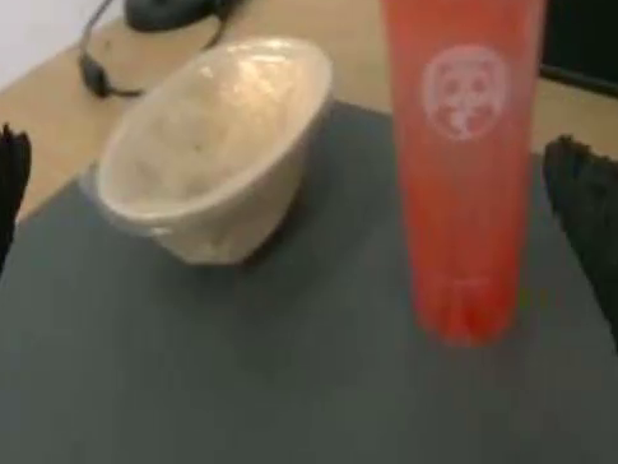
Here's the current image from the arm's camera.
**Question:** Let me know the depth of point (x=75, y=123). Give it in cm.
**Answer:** That's 61.9 centimetres.

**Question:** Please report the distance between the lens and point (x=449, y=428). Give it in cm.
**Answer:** Point (x=449, y=428) sits about 32.9 centimetres away.

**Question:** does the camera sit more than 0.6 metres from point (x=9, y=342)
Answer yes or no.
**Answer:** no

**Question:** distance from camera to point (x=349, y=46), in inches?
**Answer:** Maybe 26.0 inches.

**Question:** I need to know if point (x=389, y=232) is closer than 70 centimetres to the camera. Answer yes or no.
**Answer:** yes

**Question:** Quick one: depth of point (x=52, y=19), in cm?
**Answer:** 110.4 centimetres or so.

